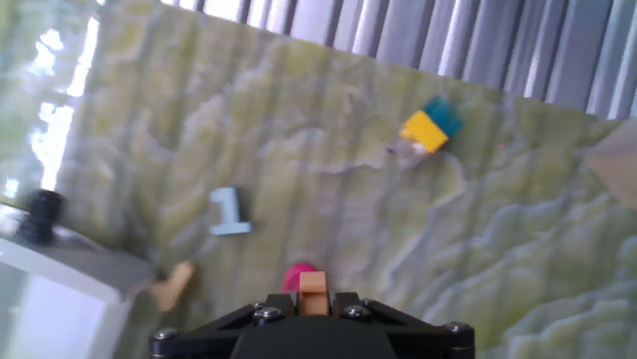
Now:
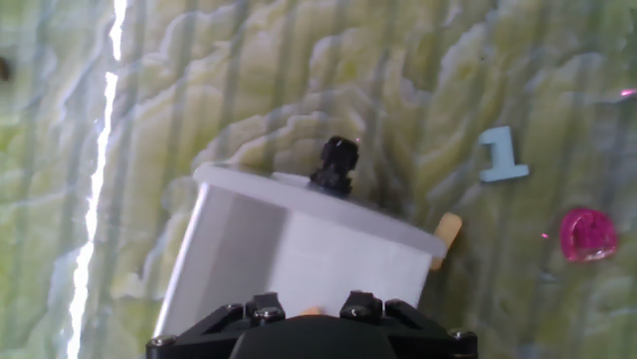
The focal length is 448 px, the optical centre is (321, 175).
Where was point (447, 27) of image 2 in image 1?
[190, 95]
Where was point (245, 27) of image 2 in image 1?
[6, 78]
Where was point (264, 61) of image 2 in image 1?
[24, 111]
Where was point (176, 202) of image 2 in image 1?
out of view
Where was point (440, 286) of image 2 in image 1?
[176, 326]
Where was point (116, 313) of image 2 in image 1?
out of view
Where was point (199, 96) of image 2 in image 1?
out of view
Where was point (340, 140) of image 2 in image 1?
[47, 193]
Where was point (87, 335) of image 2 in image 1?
out of view
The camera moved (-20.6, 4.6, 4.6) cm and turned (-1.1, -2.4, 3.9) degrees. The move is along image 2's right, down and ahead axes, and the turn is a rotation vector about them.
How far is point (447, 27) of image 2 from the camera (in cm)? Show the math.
In image 1: (190, 95)
Lens distortion: small
Corrected for the turn = (190, 95) rotated by (1.1, 2.4, -3.9) degrees = (204, 95)
Disparity in x = 204 - 447 = -243 px
Pixels from centre = 204 - 321 = -117 px
Depth = (focal length * move right - pixels from centre * move ahead) / disparity = (448 * (-20.6) - (-117) * 4.6) / (-243) = (-9228.8 - (-538.2)) / (-243) = -8690.6 / (-243) = 35.8 cm
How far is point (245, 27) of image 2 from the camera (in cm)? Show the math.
In image 1: (6, 78)
Lens distortion: small
Corrected for the turn = (6, 78) rotated by (1.1, 2.4, -3.9) degrees = (26, 92)
Disparity in x = 26 - 245 = -219 px
Pixels from centre = 26 - 321 = -295 px
Depth = (focal length * move right - pixels from centre * move ahead) / disparity = (448 * (-20.6) - (-295) * 4.6) / (-219) = (-9228.8 - (-1357)) / (-219) = -7871.8 / (-219) = 35.9 cm
